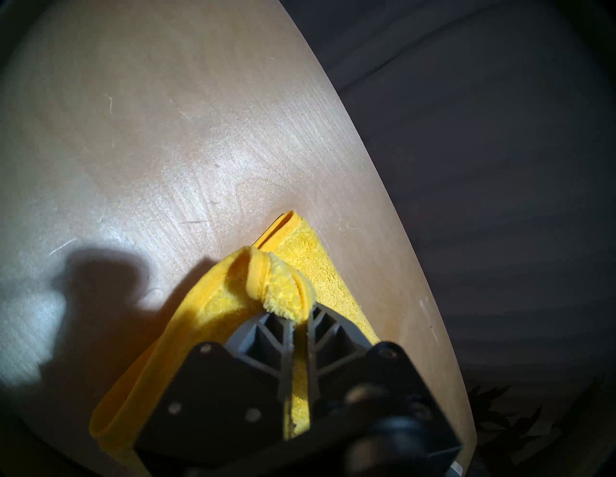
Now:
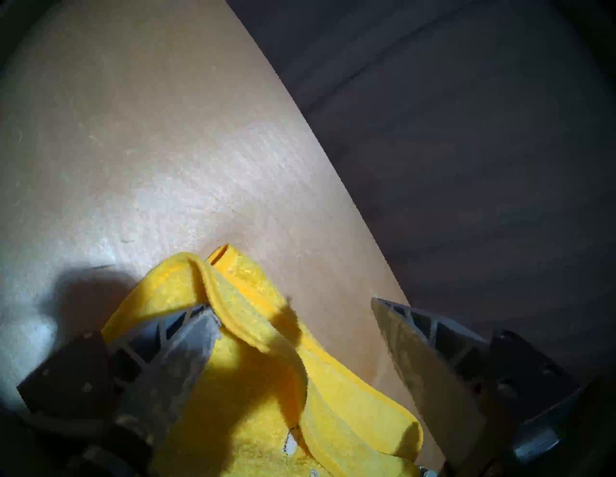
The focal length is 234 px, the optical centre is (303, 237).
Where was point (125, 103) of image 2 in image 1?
[205, 84]
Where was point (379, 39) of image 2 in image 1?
[406, 31]
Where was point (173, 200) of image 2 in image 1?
[247, 172]
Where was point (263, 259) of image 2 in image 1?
[313, 228]
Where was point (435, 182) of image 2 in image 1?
[454, 173]
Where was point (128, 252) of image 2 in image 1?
[216, 211]
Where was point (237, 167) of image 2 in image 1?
[293, 148]
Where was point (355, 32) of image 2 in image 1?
[383, 23]
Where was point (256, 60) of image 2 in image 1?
[304, 51]
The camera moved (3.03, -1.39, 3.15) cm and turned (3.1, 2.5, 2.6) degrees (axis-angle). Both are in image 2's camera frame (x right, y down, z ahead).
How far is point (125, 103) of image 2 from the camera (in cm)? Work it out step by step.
Match in image 1: (205, 84)
Lens distortion: too large to triangulate
Estimated depth ≈ 12.8 cm
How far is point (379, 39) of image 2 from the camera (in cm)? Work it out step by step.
Match in image 1: (406, 31)
Lens distortion: too large to triangulate
Estimated depth ≈ 57.6 cm
